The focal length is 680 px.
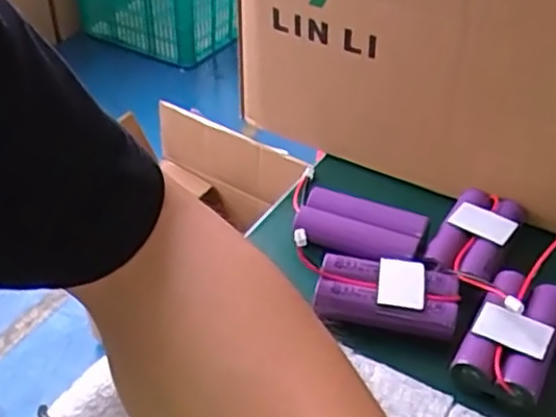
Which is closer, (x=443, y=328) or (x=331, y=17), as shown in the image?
(x=443, y=328)

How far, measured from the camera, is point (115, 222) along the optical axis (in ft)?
0.82

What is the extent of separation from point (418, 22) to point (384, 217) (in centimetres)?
10.0

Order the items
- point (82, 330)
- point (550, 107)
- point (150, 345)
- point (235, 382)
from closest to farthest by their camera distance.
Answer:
point (235, 382), point (150, 345), point (550, 107), point (82, 330)

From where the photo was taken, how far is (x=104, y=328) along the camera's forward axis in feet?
0.88

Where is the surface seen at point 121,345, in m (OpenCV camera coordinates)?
(-0.060, 0.053, 0.262)

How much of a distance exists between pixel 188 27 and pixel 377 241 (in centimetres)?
166.4

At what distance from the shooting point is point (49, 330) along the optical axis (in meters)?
1.24

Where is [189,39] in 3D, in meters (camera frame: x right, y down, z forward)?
(-0.252, -0.481, 1.933)

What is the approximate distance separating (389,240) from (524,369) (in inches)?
3.54

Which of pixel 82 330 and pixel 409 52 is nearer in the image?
pixel 409 52

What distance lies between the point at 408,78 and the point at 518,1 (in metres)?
0.08

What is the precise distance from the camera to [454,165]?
0.39 meters

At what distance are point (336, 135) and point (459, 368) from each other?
6.90 inches

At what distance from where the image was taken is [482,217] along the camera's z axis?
1.199ft

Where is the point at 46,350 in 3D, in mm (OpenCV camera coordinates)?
(-415, 255, 1213)

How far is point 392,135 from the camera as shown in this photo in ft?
1.32

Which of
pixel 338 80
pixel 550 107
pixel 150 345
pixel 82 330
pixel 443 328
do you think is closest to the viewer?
pixel 150 345

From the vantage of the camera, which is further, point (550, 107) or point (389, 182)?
point (389, 182)

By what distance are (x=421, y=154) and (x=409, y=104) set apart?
35 millimetres

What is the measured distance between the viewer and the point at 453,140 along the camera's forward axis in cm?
38.5

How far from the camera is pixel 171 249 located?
0.829ft

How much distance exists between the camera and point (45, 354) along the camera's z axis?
121.1 cm
